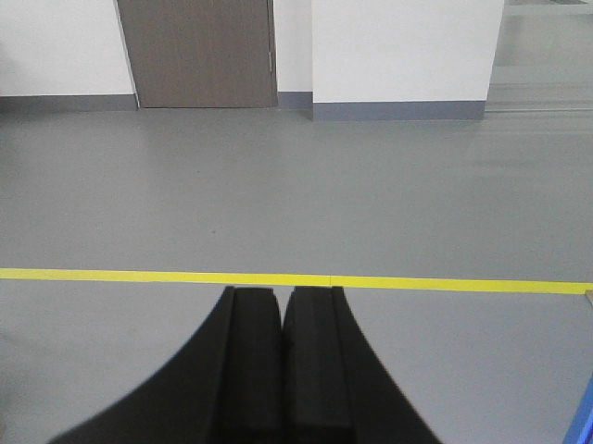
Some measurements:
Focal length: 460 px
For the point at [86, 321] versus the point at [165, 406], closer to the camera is the point at [165, 406].
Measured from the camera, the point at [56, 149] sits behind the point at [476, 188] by 1.9ft.
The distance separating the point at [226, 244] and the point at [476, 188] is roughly 3.5ft.
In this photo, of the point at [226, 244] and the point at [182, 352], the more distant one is the point at [226, 244].
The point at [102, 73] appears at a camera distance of 9.5ft.
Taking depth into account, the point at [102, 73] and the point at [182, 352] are 10.3ft apart.
